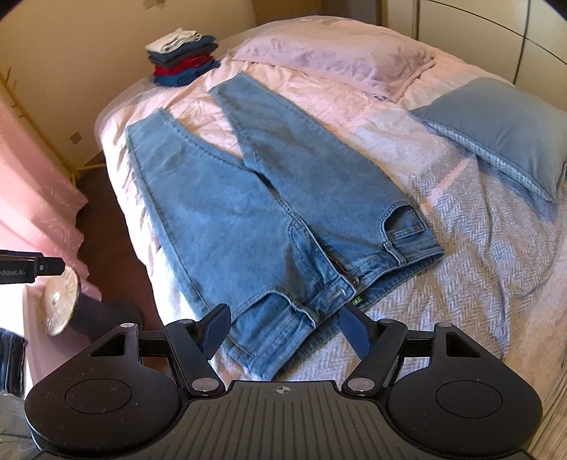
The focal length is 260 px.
Report the depth value at pixel x=332, y=325. (Unit: m)
0.360m.
Report the depth value at the waistband located at x=319, y=304. (Unit: m)
0.374m.
Report the depth value at the lilac pillow located at x=333, y=57. (Unit: m)
0.710m.
Report the depth value at pixel x=386, y=48. (Unit: m)
0.650m.
Report the depth value at pixel x=170, y=213. (Unit: m)
0.506m.
